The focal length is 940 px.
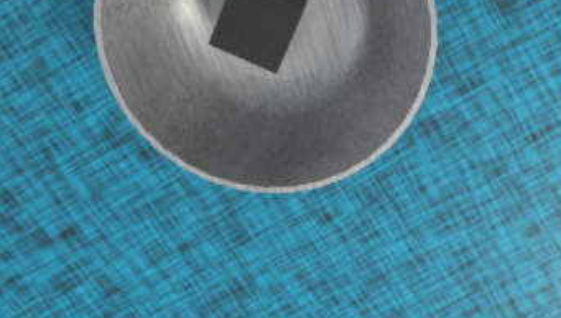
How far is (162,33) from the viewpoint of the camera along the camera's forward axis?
1.579 feet

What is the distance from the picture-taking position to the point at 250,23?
45.1cm

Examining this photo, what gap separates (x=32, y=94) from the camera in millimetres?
517

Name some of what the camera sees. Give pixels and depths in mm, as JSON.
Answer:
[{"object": "cube", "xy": [259, 18], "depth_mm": 450}, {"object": "bowl", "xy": [334, 48], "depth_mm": 487}]

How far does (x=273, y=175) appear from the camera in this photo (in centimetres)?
47.7

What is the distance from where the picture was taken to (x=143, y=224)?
0.538 metres
